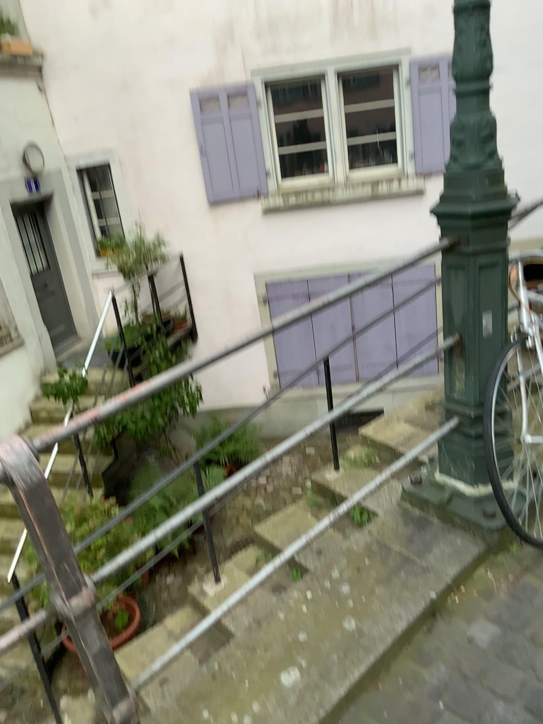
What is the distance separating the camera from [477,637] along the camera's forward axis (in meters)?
1.74

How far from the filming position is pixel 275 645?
5.78ft

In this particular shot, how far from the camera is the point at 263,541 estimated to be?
155 inches

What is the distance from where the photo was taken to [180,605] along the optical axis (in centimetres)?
379

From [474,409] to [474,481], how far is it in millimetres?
273

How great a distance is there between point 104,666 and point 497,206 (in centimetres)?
155

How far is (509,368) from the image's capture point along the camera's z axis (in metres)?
2.05

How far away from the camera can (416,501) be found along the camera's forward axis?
7.05ft

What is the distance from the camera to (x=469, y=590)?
1.88 metres

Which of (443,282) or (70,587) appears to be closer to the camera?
(70,587)

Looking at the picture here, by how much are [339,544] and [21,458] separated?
1.31m

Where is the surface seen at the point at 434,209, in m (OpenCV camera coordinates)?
(0.49, -0.46, 1.84)

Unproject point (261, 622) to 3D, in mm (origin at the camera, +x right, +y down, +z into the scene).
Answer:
(-31, 781, 1842)

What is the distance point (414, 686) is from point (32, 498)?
1.15 meters

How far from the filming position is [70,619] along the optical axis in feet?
3.94

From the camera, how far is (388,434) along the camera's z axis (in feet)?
14.7

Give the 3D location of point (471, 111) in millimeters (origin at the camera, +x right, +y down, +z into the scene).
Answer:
(569, -712, 1736)

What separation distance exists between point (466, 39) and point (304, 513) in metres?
2.99

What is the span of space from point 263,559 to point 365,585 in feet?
6.59
